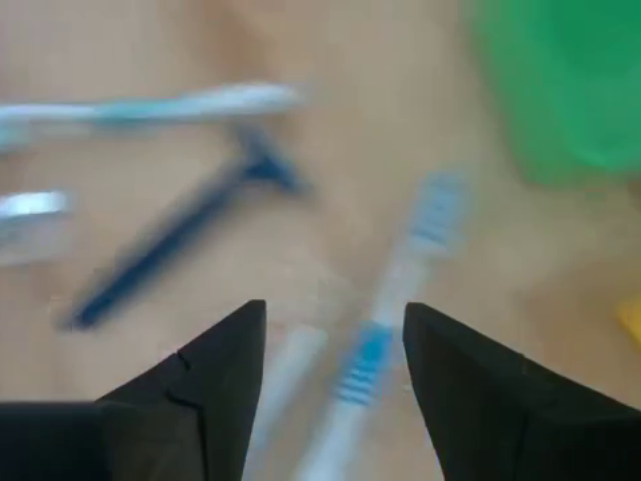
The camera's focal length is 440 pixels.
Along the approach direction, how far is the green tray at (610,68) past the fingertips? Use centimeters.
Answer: That'd be 10.8 cm.
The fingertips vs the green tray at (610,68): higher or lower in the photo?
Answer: The fingertips are lower in the photo.
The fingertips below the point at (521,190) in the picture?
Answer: Yes.
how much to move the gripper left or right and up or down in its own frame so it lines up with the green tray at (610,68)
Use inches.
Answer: The in-plane displacement from the gripper axis to the green tray at (610,68) amounts to 4.9 in to the right and 2.4 in up.
